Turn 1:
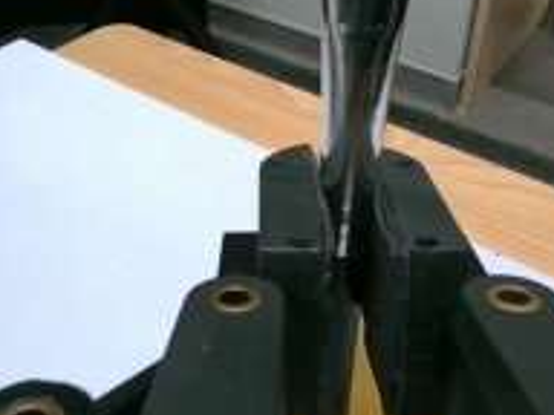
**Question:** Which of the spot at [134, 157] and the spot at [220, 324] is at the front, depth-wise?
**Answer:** The spot at [220, 324].

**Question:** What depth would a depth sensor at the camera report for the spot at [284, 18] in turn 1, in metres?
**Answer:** Roughly 1.62 meters.

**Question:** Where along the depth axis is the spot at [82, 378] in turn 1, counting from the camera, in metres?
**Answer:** Depth: 0.28 meters.

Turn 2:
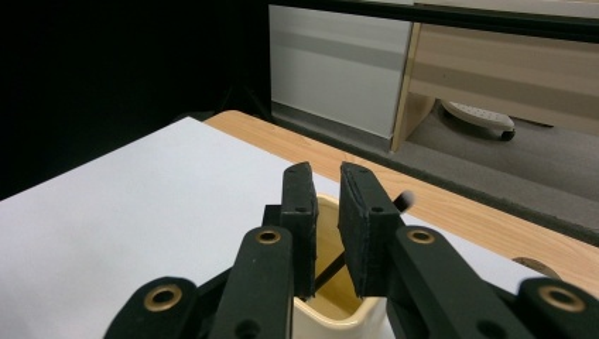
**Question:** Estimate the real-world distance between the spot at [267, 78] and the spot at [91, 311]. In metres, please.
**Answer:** My estimate is 1.36 meters.

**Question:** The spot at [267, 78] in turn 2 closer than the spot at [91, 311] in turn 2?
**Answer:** no

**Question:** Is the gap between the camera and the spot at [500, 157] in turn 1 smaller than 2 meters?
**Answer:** yes

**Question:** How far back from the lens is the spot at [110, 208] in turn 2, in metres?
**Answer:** Somewhere near 0.37 meters.

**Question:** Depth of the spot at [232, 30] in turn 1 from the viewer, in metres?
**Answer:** Roughly 1.73 meters.

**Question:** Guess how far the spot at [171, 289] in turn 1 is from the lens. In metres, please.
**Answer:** That's 0.31 meters.

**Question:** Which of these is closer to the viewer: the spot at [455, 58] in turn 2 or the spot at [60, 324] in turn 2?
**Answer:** The spot at [60, 324] in turn 2 is nearer the lens.

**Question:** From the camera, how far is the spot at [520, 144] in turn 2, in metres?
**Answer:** 1.59 meters or so.

